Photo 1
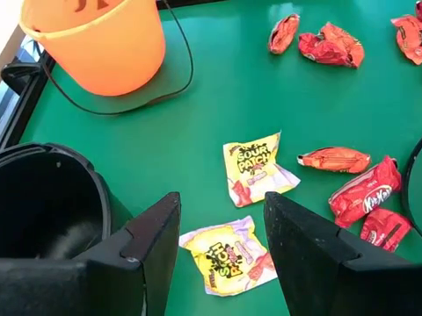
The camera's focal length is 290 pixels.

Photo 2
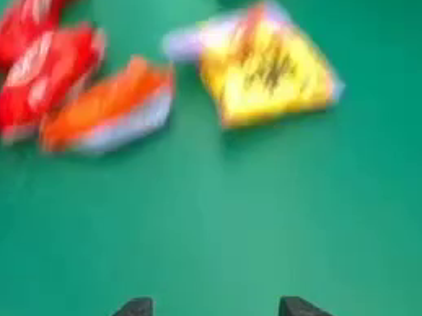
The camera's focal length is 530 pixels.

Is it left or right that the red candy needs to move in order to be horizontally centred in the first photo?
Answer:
Left.
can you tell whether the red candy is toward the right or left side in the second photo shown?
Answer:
Left.
